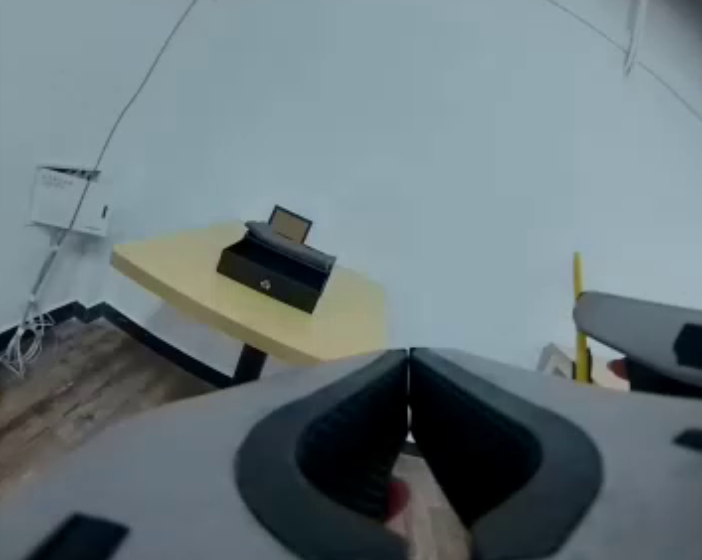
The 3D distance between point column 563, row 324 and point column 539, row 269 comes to 29.9 cm.
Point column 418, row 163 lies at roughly 97.8 cm from the camera.
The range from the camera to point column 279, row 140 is 99.3 cm.
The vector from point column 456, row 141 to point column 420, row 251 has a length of 42.4 cm.
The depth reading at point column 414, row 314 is 114.3 cm.
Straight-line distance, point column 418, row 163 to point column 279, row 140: 51.2 cm.
